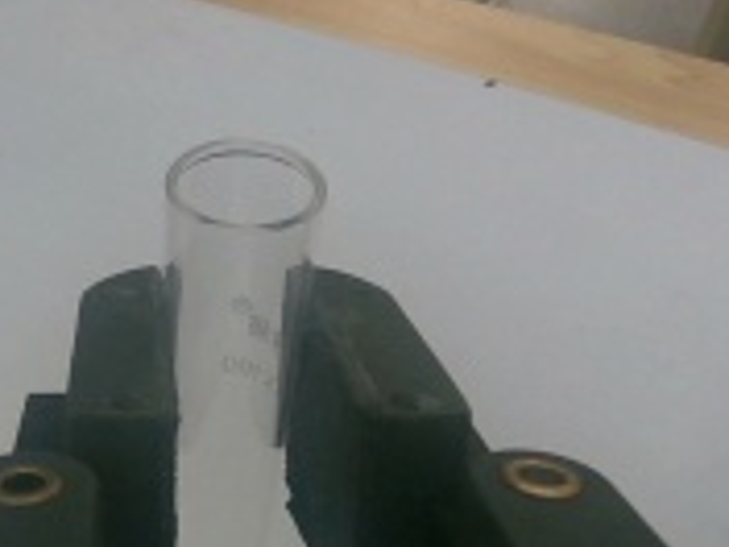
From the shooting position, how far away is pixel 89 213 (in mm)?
326

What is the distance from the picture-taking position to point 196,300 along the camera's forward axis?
9.0cm

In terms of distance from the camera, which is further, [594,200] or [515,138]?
[515,138]

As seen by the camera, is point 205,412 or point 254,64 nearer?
point 205,412

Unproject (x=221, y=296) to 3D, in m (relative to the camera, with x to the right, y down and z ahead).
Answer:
(-0.014, 0.002, 0.090)

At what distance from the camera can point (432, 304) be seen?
1.000 feet

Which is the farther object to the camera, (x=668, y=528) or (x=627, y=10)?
(x=627, y=10)

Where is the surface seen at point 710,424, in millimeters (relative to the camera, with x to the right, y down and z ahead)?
(95, 44, 278)

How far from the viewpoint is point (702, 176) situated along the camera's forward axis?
0.367 m

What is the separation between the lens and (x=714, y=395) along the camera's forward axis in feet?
0.941

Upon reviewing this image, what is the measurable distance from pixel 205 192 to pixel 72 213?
0.245 meters

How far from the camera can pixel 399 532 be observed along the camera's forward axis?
0.082 m

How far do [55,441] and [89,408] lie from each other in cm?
1.0

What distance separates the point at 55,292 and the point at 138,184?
6.4cm

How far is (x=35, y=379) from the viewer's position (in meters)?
0.265

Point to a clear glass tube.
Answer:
[242, 275]

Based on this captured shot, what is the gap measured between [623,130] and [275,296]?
31.7cm

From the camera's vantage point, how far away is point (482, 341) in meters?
0.294
